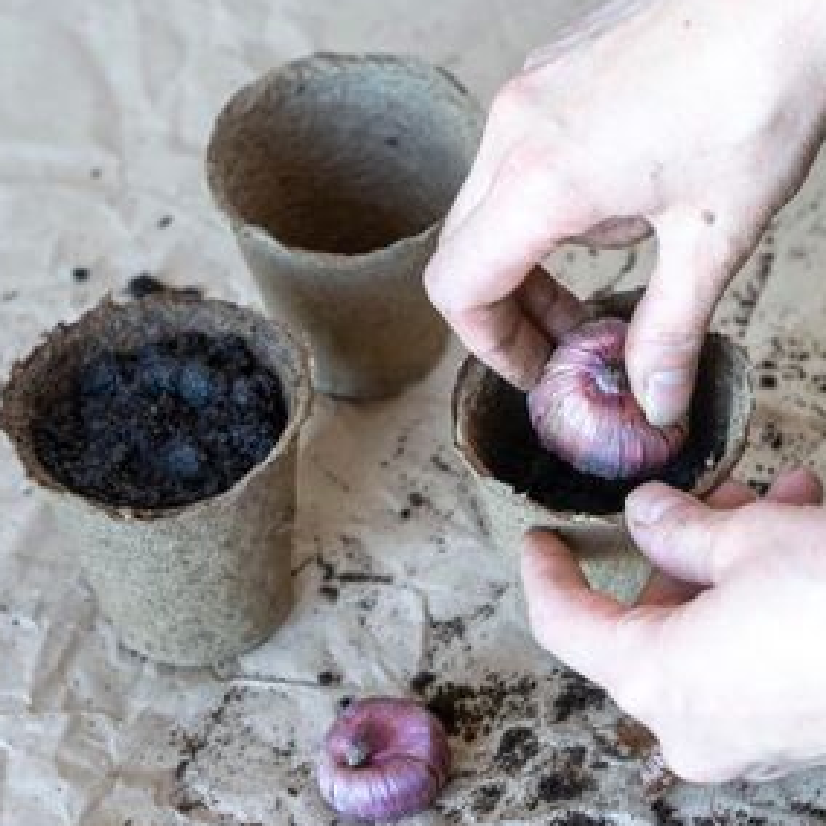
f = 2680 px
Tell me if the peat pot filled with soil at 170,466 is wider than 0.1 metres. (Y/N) N
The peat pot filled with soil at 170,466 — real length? 9.8 centimetres
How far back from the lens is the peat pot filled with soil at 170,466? 70.6 centimetres
